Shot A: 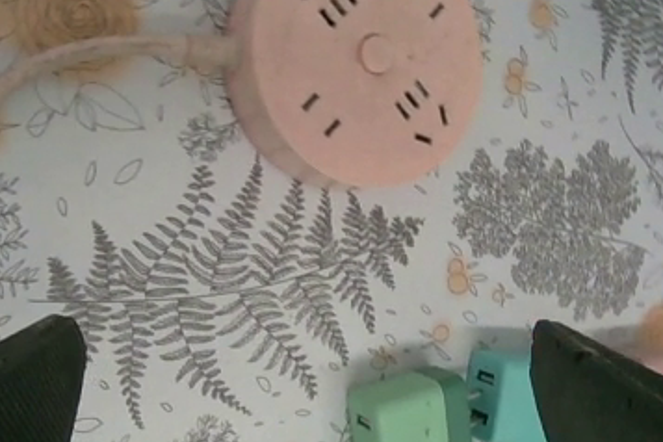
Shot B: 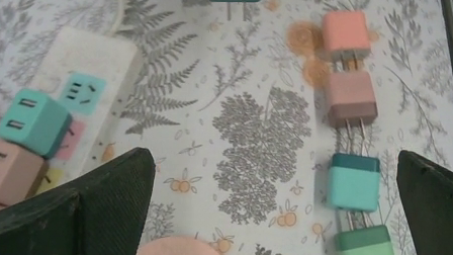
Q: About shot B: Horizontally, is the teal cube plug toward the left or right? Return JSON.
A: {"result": "left"}
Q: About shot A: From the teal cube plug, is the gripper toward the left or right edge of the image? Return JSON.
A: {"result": "left"}
